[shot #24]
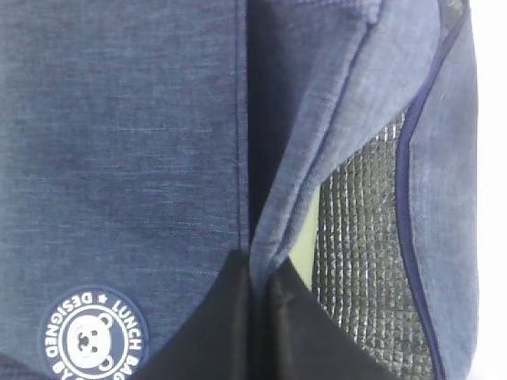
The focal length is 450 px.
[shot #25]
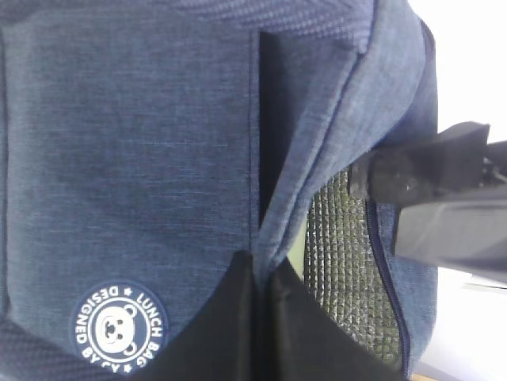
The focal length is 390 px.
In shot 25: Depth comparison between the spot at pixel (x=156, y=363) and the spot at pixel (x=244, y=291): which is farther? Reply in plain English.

Farther: the spot at pixel (x=244, y=291)

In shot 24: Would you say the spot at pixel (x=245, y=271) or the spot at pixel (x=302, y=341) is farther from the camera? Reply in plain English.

It's the spot at pixel (x=245, y=271).

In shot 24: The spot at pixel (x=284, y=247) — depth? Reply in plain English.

Depth: 10.9 centimetres.

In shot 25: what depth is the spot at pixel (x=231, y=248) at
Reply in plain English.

Around 13.4 centimetres.

